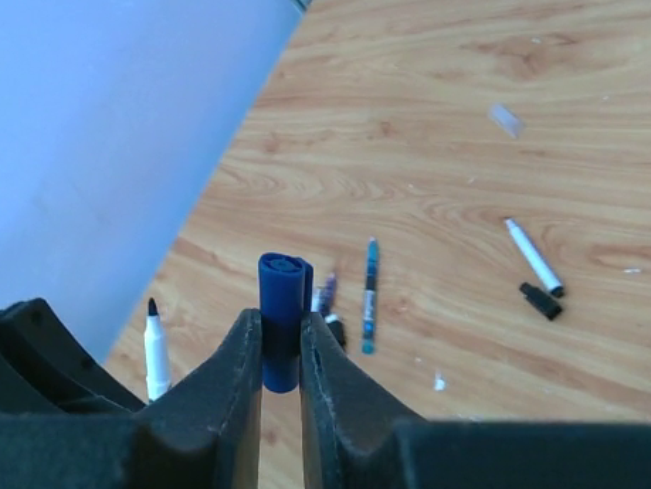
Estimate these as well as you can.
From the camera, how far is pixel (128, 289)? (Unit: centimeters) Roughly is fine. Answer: Pixel (128, 289) sits about 82 centimeters away.
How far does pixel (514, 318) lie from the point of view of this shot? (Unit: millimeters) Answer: Approximately 430 millimeters.
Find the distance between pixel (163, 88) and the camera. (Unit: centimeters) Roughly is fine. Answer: That's 80 centimeters.
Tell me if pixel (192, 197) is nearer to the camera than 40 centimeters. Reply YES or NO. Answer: NO.
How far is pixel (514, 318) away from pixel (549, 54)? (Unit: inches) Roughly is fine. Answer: Roughly 11 inches in a straight line.
